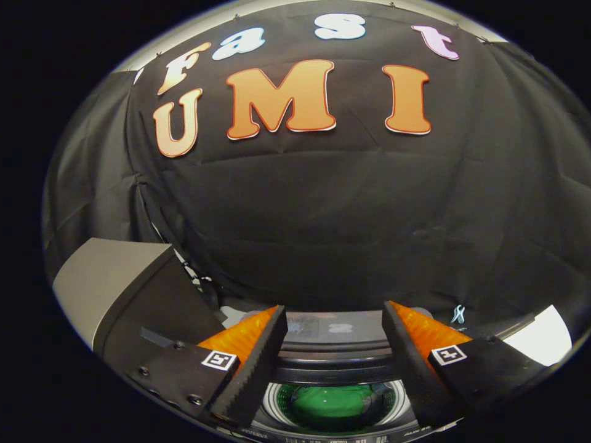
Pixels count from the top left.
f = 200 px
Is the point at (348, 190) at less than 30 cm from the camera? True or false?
false
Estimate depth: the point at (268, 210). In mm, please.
775 mm
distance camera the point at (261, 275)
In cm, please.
100.4 cm
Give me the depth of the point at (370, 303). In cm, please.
92.1 cm
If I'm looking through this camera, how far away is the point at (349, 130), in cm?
56.8 cm
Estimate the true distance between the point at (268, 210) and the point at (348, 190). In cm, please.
31.1 cm
